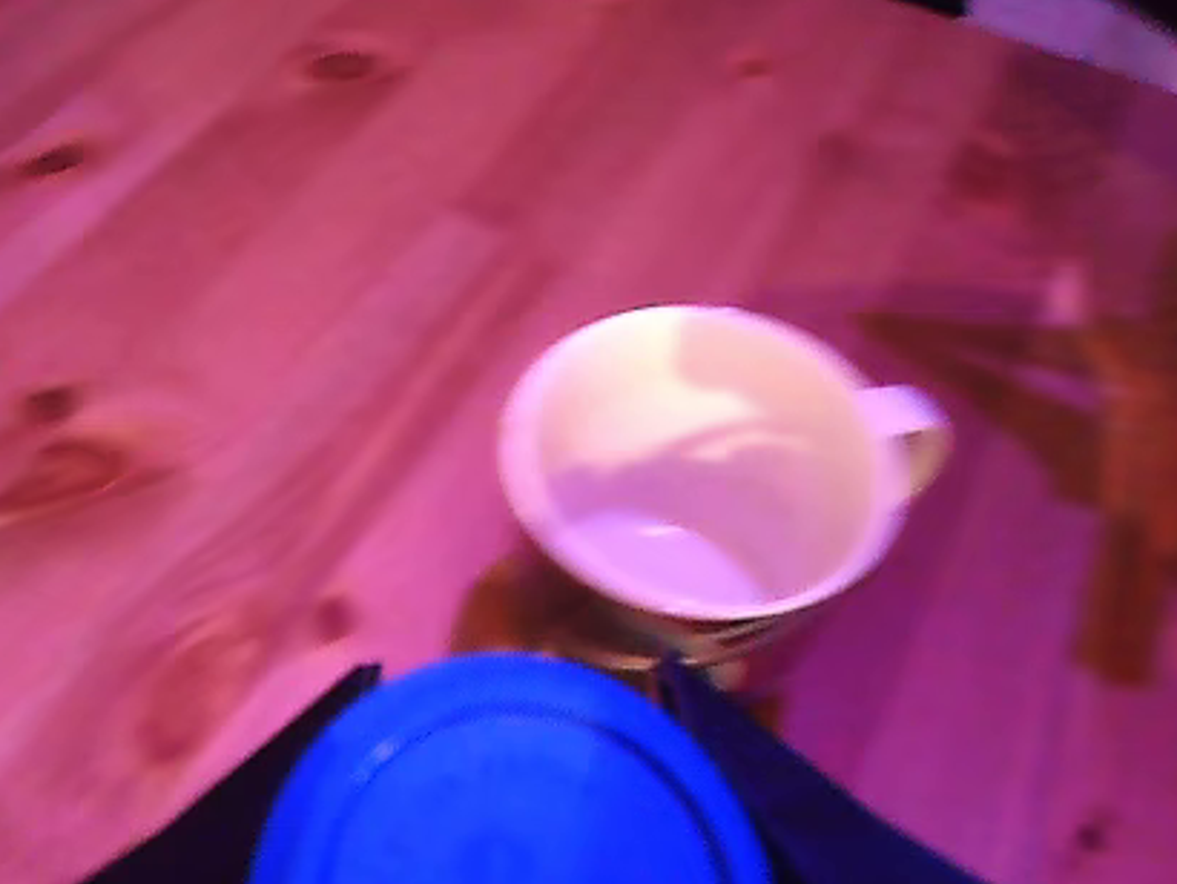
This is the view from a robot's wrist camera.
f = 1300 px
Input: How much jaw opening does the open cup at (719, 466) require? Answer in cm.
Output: Roughly 8.2 cm
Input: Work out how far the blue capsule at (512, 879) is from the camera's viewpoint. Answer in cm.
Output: Roughly 8.0 cm
